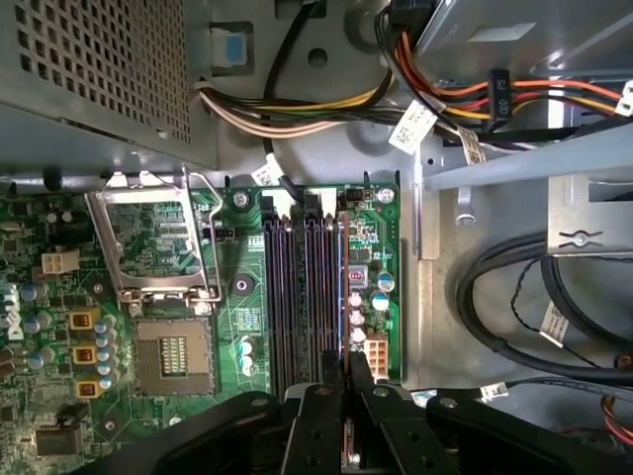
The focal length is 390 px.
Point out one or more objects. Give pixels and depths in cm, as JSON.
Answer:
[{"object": "socket", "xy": [173, 350], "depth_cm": 20.3}]

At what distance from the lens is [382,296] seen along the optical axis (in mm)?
192

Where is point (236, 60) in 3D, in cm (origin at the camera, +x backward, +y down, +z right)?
(-19.8, -9.3, -4.1)

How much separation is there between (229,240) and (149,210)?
1.71 inches

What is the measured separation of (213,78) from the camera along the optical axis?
19.9cm

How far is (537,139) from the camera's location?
6.84 inches

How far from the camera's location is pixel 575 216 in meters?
0.152

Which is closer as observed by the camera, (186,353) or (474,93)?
(474,93)

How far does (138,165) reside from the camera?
0.499 ft

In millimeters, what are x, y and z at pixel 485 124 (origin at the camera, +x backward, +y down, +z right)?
(-172, -52, 74)

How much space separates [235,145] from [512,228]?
0.503 feet

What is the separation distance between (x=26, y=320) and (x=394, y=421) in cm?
20.2

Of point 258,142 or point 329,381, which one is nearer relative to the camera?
point 329,381

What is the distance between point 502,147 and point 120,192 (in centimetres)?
17.3

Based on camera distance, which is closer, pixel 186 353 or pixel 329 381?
pixel 329 381

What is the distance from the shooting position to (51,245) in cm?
19.7

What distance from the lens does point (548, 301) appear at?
213 mm

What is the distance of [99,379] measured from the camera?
0.659 ft
